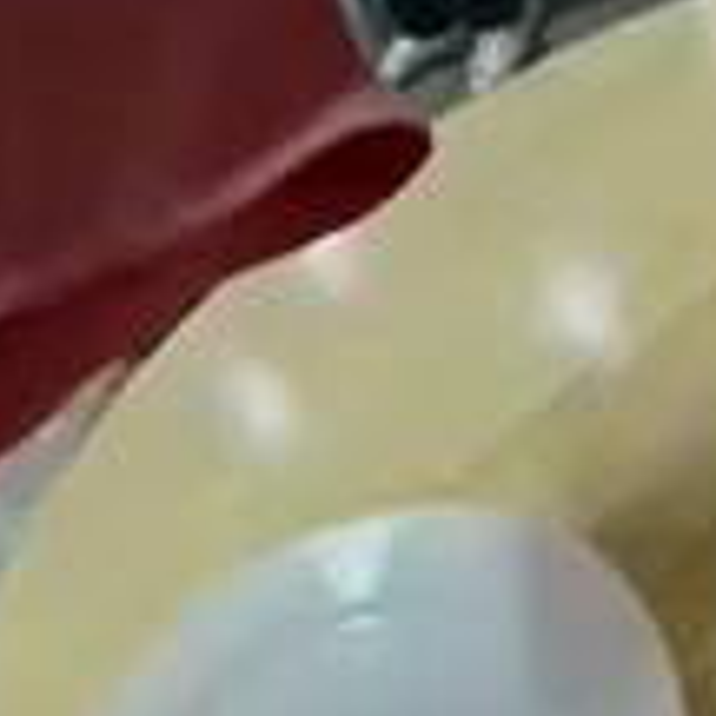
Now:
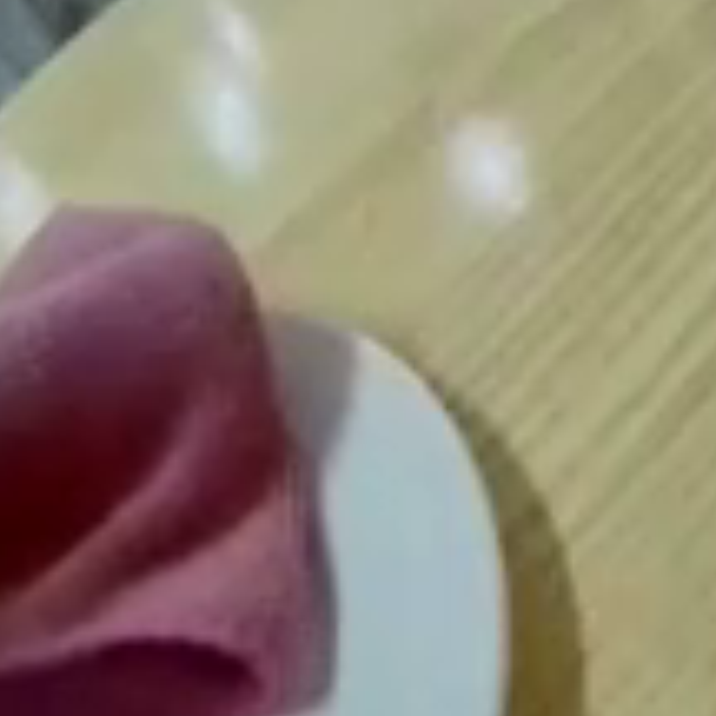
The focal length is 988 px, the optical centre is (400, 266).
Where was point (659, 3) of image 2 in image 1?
out of view
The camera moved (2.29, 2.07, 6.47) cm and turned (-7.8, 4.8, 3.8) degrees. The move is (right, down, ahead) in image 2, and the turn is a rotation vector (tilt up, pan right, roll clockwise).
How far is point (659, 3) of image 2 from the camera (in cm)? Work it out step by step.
Match in image 1: out of view, so can't triangulate
Estimated depth: about 21.7 cm
